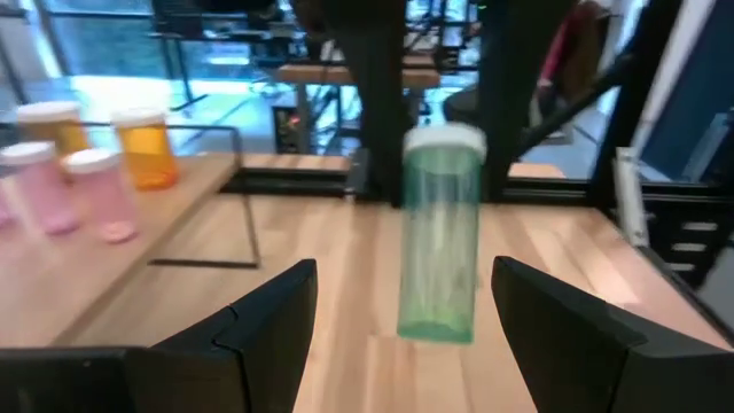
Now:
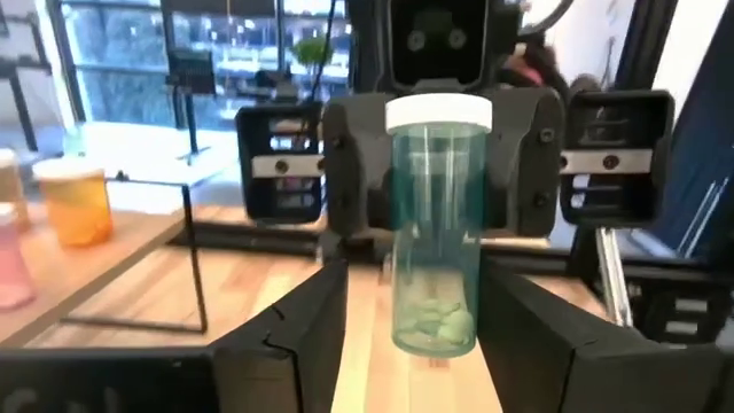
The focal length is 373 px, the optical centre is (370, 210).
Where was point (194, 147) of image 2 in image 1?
[189, 96]
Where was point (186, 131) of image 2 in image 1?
[179, 80]
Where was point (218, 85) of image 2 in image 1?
[206, 29]
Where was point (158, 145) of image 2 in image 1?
[153, 95]
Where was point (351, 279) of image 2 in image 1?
[382, 214]
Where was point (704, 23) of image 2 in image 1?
out of view
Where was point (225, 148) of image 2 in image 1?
[220, 96]
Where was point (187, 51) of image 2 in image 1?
out of view
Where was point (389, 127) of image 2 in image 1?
moved
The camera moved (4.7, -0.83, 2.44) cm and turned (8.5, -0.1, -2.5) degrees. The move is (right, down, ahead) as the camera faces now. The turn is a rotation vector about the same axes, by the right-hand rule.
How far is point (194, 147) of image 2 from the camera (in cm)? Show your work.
Same point in image 1: (189, 96)
Lens distortion: small
Without the rotation = (189, 96) rotated by (-8.5, 0.1, 2.5) degrees = (200, 147)
Shift in x = 200 - 194 = 6 px, too small to triangulate
Depth ≈ 387.0 cm
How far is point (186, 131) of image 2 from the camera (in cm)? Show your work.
Same point in image 1: (179, 80)
Lens distortion: small
Without the rotation = (179, 80) rotated by (-8.5, 0.1, 2.5) degrees = (192, 132)
Shift in x = 192 - 186 = 6 px, too small to triangulate
Depth ≈ 393.6 cm
